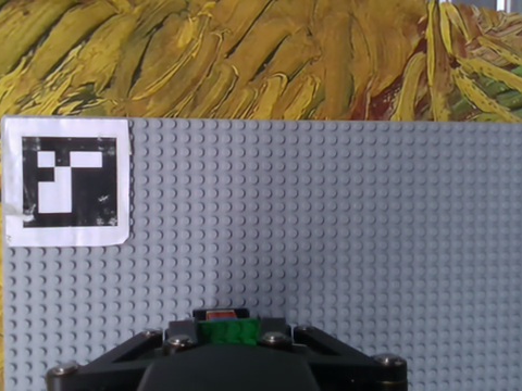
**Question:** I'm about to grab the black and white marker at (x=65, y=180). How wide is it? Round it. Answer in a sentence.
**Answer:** The black and white marker at (x=65, y=180) is approximately 3 inches in width.

